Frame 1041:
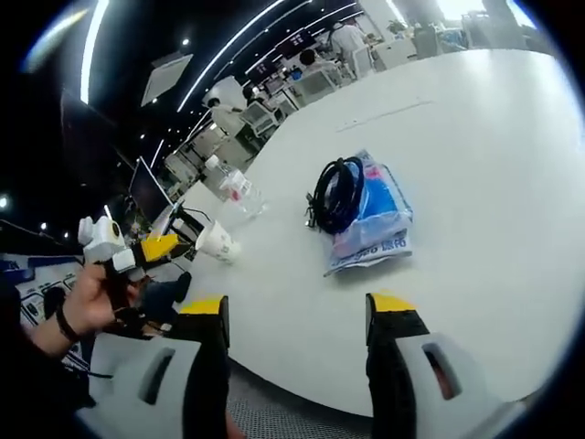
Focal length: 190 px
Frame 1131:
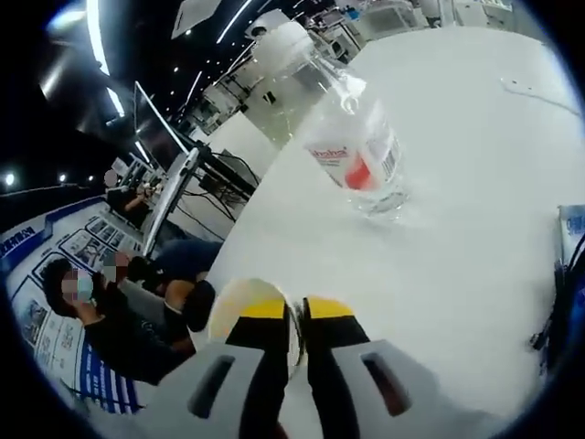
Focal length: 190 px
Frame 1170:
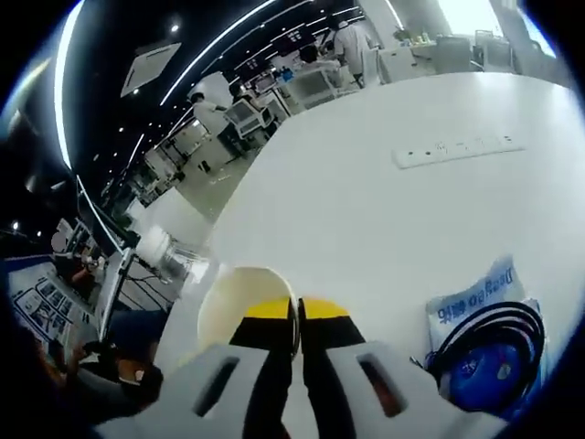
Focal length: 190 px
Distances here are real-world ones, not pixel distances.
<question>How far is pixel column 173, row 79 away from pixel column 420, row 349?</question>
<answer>202.0 inches</answer>
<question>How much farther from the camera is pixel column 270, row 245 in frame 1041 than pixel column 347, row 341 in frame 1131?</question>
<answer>11.2 inches</answer>
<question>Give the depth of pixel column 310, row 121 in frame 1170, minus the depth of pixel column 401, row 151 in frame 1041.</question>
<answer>15.2 inches</answer>
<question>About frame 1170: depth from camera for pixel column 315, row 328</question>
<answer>3.2 inches</answer>
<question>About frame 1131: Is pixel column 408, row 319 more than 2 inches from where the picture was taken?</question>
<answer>yes</answer>
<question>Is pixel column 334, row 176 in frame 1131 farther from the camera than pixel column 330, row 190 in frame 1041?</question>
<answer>no</answer>
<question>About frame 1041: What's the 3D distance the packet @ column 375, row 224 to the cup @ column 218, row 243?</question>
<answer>11.7 inches</answer>
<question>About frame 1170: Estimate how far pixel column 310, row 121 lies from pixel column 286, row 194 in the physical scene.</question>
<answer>16.9 inches</answer>
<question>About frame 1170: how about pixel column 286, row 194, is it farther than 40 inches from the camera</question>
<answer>no</answer>
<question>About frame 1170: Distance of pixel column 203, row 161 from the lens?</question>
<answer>169.3 inches</answer>
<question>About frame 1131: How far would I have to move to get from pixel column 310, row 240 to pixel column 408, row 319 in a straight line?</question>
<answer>5.5 inches</answer>
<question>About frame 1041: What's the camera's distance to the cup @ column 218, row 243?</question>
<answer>14.3 inches</answer>
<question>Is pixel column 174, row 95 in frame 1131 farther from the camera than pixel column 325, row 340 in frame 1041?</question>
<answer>yes</answer>
